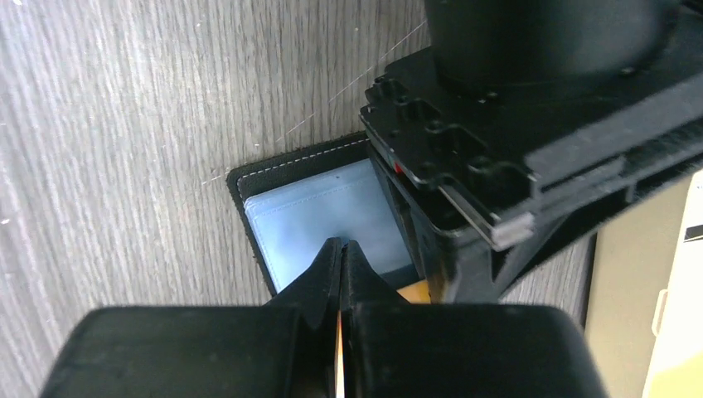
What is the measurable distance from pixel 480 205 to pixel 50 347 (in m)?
0.18

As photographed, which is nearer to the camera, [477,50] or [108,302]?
[477,50]

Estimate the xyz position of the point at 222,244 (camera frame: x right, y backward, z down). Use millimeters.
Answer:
(-52, -150, 17)

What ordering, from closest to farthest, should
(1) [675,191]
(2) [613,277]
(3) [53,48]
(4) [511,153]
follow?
(4) [511,153] → (3) [53,48] → (1) [675,191] → (2) [613,277]

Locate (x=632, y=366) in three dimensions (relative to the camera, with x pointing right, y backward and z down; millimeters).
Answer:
(139, -173, 80)

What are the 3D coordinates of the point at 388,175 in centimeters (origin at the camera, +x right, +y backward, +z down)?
(1.3, -11.4, -0.9)

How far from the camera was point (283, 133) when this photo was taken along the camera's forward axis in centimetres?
14.0

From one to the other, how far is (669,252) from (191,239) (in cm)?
19.3

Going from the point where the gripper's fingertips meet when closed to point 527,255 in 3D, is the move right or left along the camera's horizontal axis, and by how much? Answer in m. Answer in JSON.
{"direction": "right", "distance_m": 0.065}

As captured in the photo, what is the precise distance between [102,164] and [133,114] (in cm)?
2.3

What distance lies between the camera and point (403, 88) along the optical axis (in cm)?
11.0

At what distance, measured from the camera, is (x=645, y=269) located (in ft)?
0.51

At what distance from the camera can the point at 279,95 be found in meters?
0.13

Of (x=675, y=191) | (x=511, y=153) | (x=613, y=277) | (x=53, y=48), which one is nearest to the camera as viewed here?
(x=511, y=153)

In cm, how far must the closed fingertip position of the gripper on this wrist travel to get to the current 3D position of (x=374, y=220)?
1.8

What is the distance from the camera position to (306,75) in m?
0.13

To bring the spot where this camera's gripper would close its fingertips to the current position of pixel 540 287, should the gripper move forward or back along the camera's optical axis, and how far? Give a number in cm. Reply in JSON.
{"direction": "forward", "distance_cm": 4.4}

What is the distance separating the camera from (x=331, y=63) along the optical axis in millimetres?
134

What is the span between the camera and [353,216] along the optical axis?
14.6cm

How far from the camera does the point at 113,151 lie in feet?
0.43

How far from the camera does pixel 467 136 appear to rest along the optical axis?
0.08 metres

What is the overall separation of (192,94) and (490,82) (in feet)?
0.33

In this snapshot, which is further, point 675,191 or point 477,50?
point 675,191

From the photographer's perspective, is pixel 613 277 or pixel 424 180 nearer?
pixel 424 180

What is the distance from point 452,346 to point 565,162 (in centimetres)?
6.1

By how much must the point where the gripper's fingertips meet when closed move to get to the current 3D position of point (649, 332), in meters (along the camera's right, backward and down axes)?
(0.139, -0.010, 0.040)

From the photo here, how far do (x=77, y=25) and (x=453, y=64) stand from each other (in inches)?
4.69
